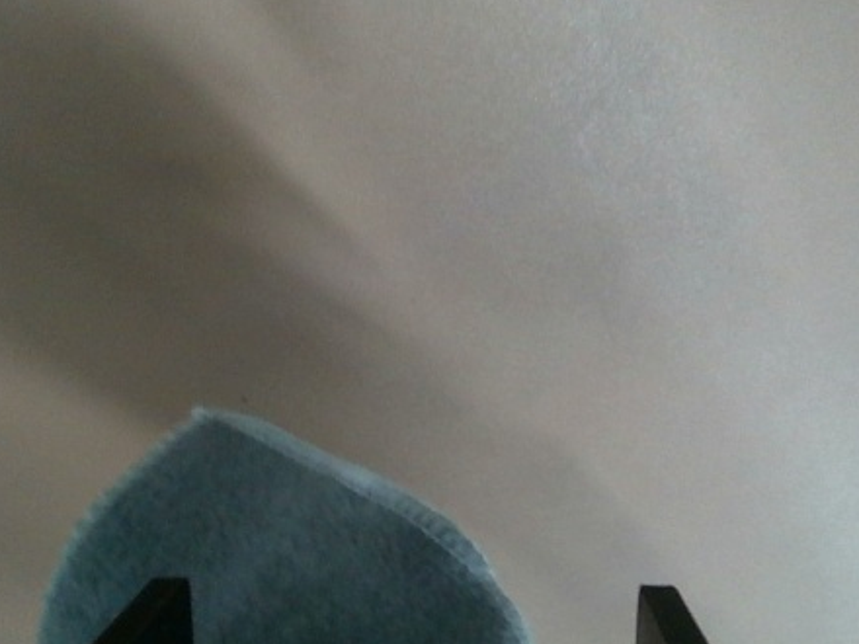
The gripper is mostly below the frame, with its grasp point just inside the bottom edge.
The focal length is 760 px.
- the towel near (301,615) horizontal offset from tool tip: left 1.0 inches
- the towel near (301,615) approach-axis distance ahead of gripper: 0.3 inches
